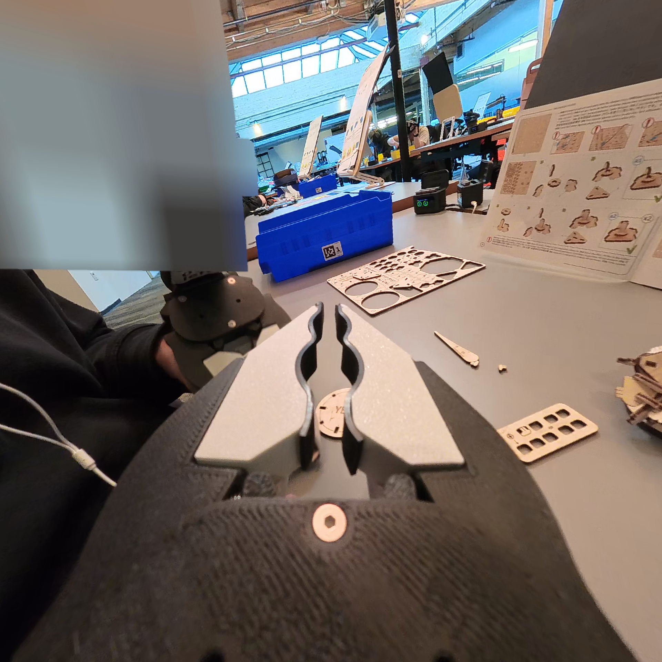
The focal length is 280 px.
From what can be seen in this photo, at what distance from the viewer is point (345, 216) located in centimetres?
53.7

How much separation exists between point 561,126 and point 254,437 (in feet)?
1.468

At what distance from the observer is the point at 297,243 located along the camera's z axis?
0.545 m

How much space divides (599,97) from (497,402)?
12.97 inches

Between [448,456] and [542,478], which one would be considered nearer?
[448,456]

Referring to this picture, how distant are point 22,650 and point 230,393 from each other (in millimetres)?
52

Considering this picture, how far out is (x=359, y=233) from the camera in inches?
22.16

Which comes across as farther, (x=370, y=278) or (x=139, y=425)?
(x=370, y=278)

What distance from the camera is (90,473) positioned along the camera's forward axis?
0.670 ft

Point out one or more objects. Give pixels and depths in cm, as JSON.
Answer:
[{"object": "punched-out wooden sheet", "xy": [404, 279], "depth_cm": 42.0}, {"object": "blue box", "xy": [322, 236], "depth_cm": 54.9}, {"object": "disc", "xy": [331, 412], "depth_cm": 23.7}, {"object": "instruction leaflet", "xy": [580, 193], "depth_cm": 30.4}]

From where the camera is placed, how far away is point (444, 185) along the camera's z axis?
72.7cm

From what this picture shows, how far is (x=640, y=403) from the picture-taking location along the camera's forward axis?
15.9 centimetres

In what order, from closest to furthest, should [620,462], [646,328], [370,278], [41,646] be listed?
[41,646] → [620,462] → [646,328] → [370,278]

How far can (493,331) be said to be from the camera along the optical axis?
273 millimetres

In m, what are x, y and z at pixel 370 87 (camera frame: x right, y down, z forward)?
(0.161, -0.994, 1.134)

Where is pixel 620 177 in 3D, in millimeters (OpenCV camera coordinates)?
(287, -153, 276)

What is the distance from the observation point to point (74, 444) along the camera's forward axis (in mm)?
210

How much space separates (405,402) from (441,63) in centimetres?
310.8
